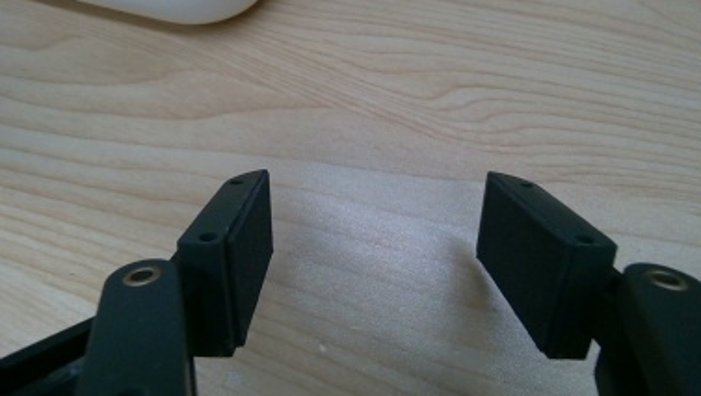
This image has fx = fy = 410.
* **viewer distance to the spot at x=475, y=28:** 15.6 cm
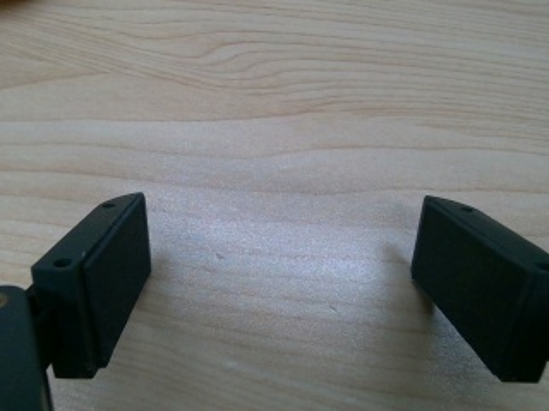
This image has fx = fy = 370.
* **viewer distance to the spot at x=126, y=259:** 7.5 cm
